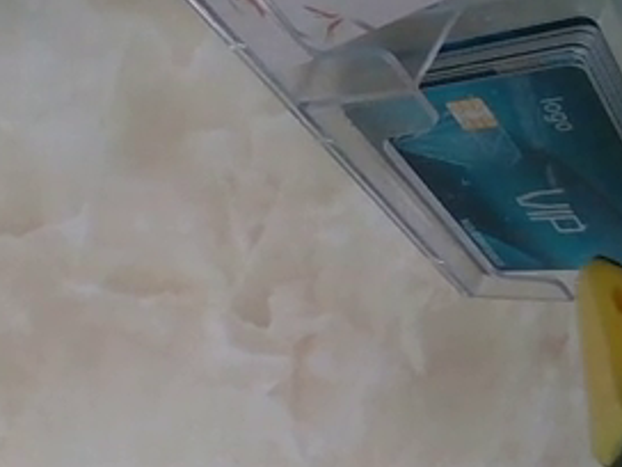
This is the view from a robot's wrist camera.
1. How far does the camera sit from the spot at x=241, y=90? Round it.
0.20m
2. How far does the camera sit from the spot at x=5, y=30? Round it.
0.15m
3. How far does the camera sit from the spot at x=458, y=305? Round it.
0.28m
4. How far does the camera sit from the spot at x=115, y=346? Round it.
0.18m
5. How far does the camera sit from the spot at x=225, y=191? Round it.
0.20m
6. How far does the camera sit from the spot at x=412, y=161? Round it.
0.24m
